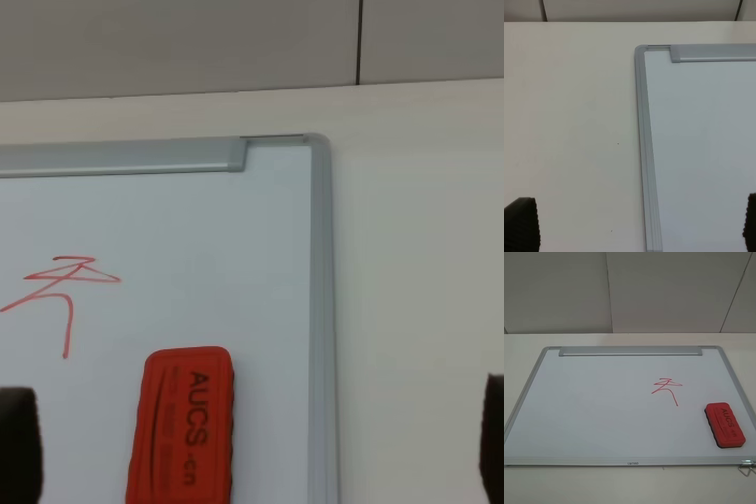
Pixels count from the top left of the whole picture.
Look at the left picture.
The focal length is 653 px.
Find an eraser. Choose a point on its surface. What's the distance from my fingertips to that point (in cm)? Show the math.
Where the fingertips would meet: pixel (256, 409), depth ≈ 12.0 cm
Eraser: pixel (181, 429), depth ≈ 39.1 cm
Ahead = object depth - fingertip depth = 39.1 - 12.0 = 27.1 cm
Right of the fingertips ≈ -3.9 cm
Down from the fingertips ≈ 7.9 cm
Straight-line distance = sqrt(ahead^2 + right^2 + down^2) = sqrt(27.1^2 + (-3.9)^2 + 7.9^2) = 28.5 cm
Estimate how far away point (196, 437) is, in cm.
38.6
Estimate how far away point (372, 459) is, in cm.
38.7
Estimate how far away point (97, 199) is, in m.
0.567
